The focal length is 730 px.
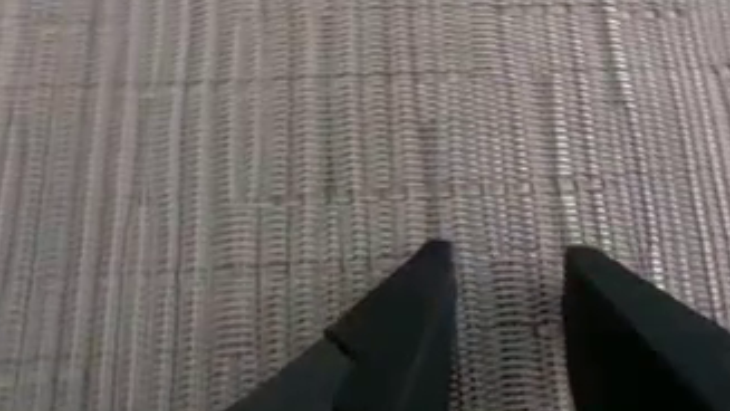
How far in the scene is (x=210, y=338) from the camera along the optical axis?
0.107 meters

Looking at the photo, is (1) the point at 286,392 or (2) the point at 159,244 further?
(2) the point at 159,244

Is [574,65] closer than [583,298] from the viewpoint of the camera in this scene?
No

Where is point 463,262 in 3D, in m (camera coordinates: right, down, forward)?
(0.015, 0.009, 0.109)

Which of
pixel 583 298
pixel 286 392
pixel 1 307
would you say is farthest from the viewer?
pixel 1 307

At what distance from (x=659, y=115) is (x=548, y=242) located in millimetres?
30

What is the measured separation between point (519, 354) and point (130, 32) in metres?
0.080

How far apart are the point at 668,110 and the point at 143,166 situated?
0.276 feet

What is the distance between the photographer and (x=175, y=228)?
11.2 cm

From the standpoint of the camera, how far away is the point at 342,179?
113mm

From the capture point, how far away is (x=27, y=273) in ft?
0.367

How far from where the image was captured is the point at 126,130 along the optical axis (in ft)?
0.382

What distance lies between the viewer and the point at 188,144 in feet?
0.378

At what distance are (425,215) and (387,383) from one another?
1.89 inches

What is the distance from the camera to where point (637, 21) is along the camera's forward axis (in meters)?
0.120

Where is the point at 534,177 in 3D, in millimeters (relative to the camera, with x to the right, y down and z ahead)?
(27, -4, 113)

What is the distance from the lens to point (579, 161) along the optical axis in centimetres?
11.3

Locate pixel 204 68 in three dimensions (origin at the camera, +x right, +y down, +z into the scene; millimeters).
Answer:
(-25, -22, 120)

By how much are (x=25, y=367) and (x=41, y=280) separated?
0.040 ft

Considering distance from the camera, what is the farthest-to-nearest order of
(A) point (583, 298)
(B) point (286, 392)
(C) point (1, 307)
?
(C) point (1, 307) > (A) point (583, 298) > (B) point (286, 392)

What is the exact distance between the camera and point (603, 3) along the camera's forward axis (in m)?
0.122

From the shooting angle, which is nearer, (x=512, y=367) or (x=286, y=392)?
(x=286, y=392)

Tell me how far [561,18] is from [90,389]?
9.3cm
